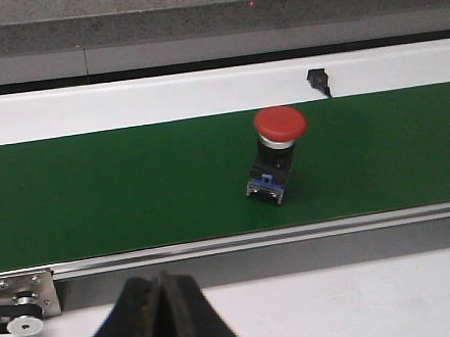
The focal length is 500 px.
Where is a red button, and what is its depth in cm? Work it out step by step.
Position in the image: (282, 125)
Endpoints: (254, 124), (305, 124)
Span in the image = 305 - 254 = 51 px
Physical span ≈ 3.7 cm
Depth = focal length * physical span / span in the image = 500 * 3.7 / 51 = 36.3 cm
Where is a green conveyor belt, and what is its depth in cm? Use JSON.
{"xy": [107, 192], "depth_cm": 43.3}
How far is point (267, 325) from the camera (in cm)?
41.9
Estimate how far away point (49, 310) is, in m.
0.420
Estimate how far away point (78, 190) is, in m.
0.436
